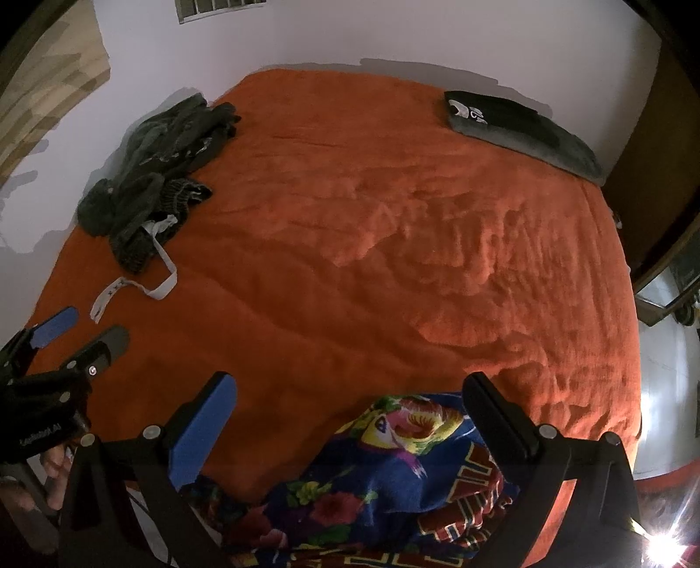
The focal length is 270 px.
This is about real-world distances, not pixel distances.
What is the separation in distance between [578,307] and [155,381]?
2.241ft

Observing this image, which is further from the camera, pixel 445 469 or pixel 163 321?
pixel 163 321

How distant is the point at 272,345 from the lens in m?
0.339

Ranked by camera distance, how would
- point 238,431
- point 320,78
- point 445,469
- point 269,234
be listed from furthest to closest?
point 320,78, point 269,234, point 238,431, point 445,469

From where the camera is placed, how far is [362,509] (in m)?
0.177

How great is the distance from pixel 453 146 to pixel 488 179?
0.128 meters

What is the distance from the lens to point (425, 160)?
50.8 centimetres

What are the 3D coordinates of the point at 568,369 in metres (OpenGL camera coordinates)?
(0.320, -0.109, -0.282)

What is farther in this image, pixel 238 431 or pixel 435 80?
pixel 435 80

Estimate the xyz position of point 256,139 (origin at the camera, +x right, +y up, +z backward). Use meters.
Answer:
(-0.240, 0.404, -0.586)

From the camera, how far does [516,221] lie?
0.425 metres

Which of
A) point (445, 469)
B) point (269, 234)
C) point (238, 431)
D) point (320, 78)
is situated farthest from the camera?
point (320, 78)

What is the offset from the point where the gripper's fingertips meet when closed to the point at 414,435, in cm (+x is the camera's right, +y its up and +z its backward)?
(6.3, -9.9, -9.8)

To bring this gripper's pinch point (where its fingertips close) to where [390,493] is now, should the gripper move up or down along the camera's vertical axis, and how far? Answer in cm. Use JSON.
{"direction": "down", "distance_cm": 14.0}

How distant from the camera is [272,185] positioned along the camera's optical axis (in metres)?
0.487

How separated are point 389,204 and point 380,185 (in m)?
0.054

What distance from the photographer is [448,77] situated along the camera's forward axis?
2.578ft

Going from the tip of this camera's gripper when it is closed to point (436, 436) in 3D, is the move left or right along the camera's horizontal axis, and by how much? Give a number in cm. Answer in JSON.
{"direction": "right", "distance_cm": 8.8}

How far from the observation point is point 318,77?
30.23 inches

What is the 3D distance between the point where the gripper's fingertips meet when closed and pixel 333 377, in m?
0.200

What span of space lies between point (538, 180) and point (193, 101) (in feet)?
3.175

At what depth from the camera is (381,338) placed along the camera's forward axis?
33.9cm

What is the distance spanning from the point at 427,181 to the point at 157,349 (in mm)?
563

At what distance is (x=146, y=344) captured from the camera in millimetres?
334

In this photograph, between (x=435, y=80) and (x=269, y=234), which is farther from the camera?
(x=435, y=80)

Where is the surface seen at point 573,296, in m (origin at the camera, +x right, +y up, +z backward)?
(0.386, -0.004, -0.341)

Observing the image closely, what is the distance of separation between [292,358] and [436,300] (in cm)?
20.8
